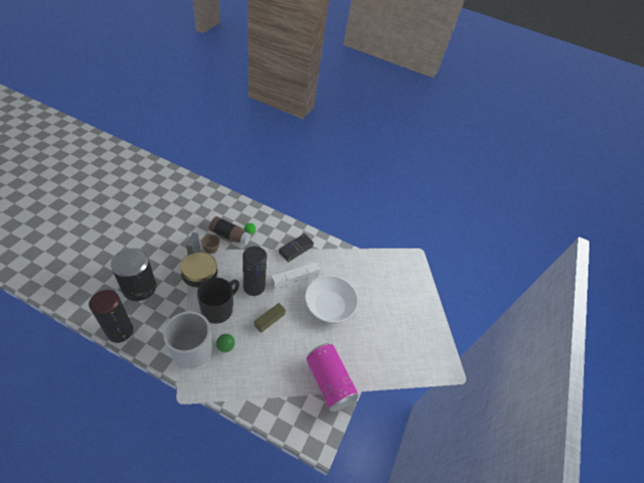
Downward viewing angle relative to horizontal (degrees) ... 50 degrees
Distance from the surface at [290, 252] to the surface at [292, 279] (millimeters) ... 90 millimeters
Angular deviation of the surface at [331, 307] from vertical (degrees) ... 90 degrees
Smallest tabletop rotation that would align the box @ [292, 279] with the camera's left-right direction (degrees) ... 26 degrees
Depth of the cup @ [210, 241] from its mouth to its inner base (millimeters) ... 25 millimeters
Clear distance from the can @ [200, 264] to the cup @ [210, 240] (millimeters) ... 14 millimeters
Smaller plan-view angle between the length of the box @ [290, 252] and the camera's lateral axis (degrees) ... 42 degrees
